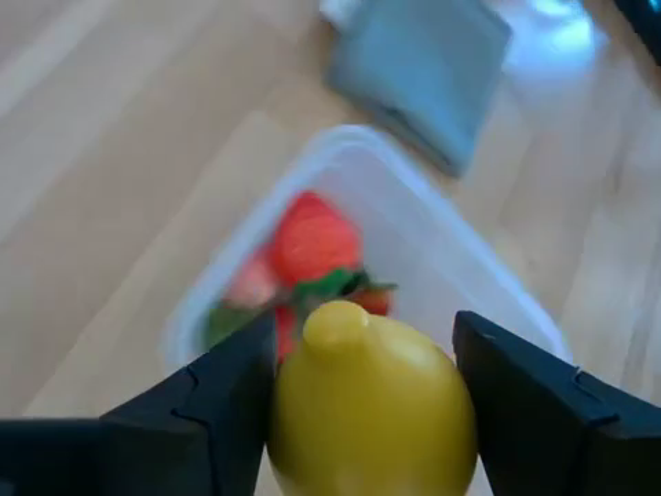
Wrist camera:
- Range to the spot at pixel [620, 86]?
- 436mm
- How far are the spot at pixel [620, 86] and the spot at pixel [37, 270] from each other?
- 506mm
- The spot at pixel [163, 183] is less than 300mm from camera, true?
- yes
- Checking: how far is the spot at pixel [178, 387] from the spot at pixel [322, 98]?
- 233mm
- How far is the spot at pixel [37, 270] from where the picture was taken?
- 190mm
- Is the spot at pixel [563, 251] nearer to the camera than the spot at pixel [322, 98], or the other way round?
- the spot at pixel [322, 98]
